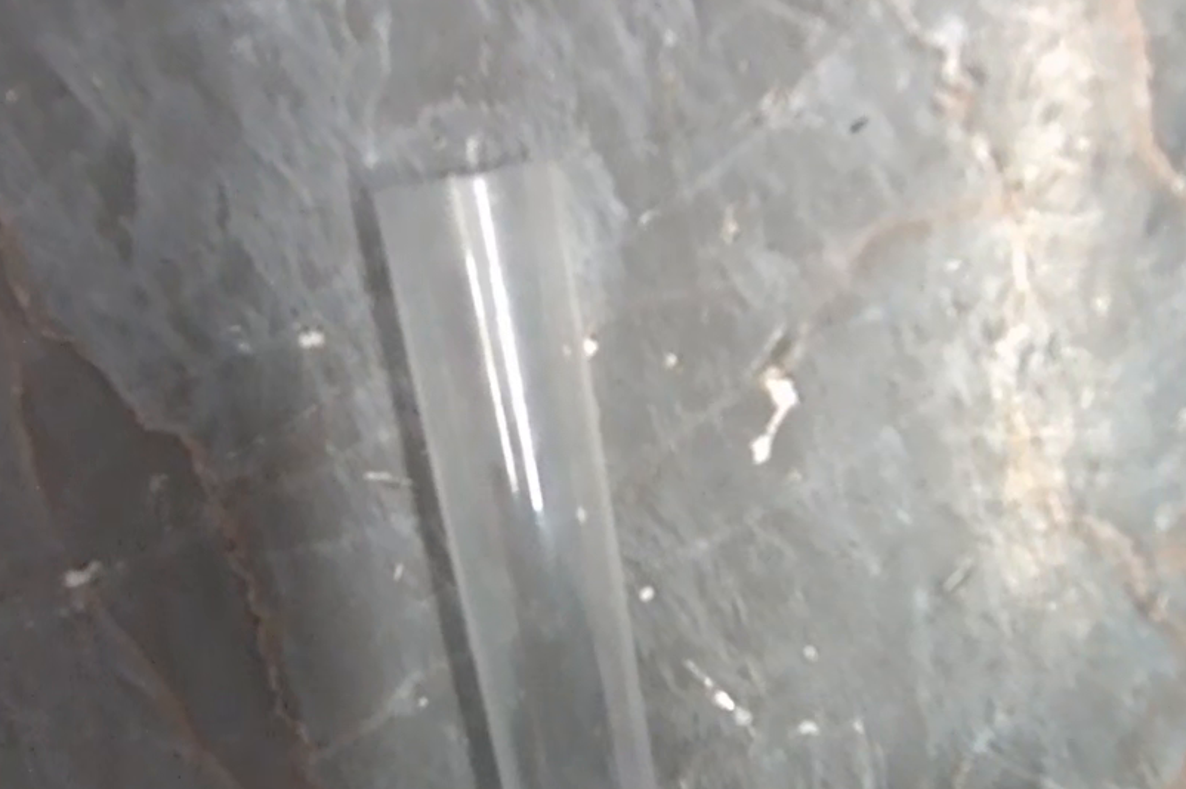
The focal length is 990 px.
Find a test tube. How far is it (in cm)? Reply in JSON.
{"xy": [481, 269], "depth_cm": 8.9}
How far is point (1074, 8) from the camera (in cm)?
8.1
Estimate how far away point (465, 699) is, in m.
0.100
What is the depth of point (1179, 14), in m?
0.081
